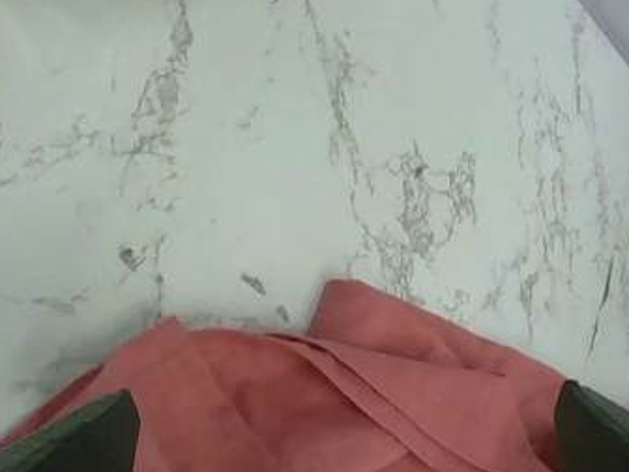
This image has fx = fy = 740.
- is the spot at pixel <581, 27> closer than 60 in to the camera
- Yes
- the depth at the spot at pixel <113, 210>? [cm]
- 32.3 cm, roughly.
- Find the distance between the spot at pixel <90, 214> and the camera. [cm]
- I'd estimate 31.7 cm.
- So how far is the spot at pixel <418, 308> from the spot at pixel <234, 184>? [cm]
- 12.1 cm or so.
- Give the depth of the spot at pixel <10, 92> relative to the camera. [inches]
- 12.3 in from the camera.
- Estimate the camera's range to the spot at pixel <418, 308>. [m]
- It's roughly 0.400 m from the lens.
